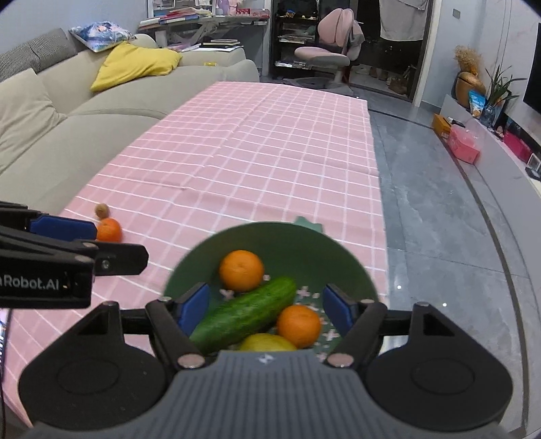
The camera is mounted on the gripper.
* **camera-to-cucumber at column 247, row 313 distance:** 0.216 meters.
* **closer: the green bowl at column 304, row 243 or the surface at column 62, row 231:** The surface at column 62, row 231.
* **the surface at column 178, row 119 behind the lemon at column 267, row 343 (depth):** 0.448 meters.
